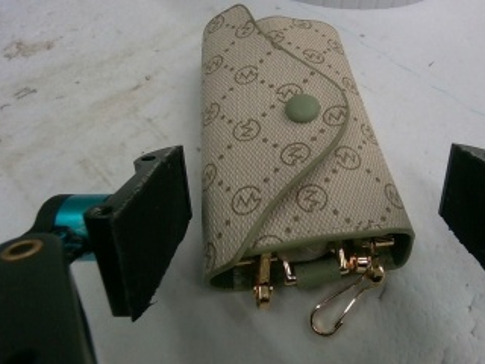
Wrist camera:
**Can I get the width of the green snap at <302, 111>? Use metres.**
0.010

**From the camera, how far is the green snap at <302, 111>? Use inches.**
3.8

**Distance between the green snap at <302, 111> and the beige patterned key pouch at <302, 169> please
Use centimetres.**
1.9

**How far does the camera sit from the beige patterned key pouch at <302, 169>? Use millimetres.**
87

